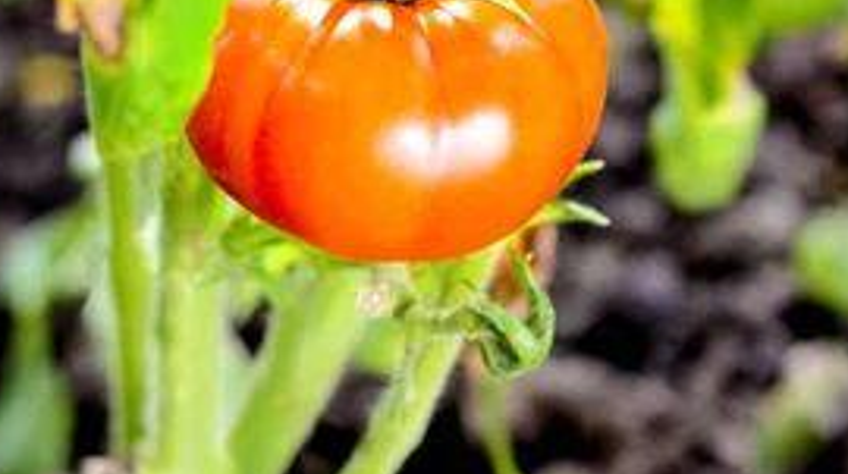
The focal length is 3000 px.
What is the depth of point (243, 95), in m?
0.624
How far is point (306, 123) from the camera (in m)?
0.623
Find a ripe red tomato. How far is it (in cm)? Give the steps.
Pixel: (403, 98)
Edge pixels: (186, 127), (604, 70)
Apparent size = √((604 − 186)² + (127 − 70)²) = 422 px
Real size ≈ 8.8 cm
Depth = focal length × real size / apparent size = 3000 × 8.8 / 422 = 62.6 cm
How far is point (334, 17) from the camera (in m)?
0.640
